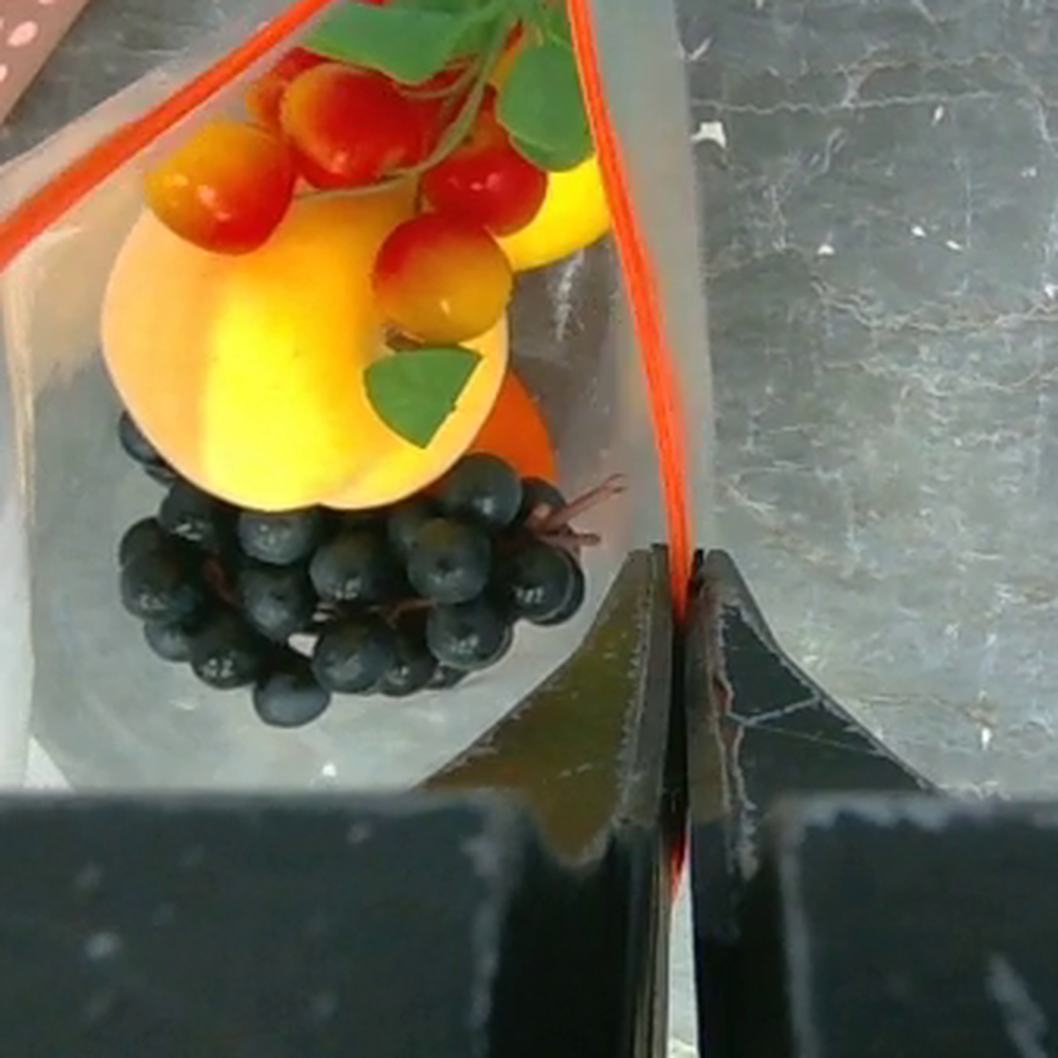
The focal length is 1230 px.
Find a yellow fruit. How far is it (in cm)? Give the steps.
Location: (233, 353)
Edges: (289, 210), (322, 501)
Size in pixels = √((322 - 289)² + (501 - 210)²) = 293 px
True size ≈ 5.5 cm
Depth = focal length · true size / size in pixels = 1230 · 5.5 / 293 = 23.1 cm
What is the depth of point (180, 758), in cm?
39.6
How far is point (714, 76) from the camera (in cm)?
34.3
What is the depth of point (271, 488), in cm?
23.2
